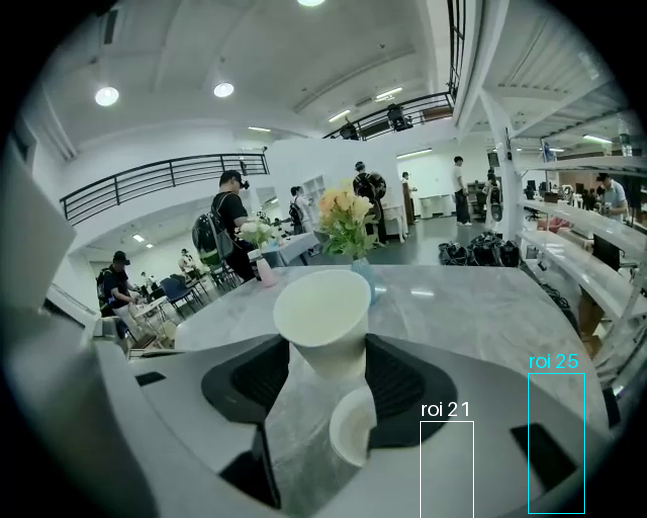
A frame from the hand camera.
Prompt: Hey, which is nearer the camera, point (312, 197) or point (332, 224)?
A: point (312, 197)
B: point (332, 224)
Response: B: point (332, 224)

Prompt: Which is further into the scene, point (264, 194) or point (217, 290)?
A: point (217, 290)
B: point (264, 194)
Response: B: point (264, 194)

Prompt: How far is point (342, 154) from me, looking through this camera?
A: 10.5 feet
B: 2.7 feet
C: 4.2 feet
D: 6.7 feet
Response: A: 10.5 feet

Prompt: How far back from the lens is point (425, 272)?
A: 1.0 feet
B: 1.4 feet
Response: B: 1.4 feet

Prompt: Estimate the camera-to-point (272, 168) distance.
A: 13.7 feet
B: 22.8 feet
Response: A: 13.7 feet

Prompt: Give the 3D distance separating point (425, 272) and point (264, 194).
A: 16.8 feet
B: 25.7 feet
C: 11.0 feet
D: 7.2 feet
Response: A: 16.8 feet

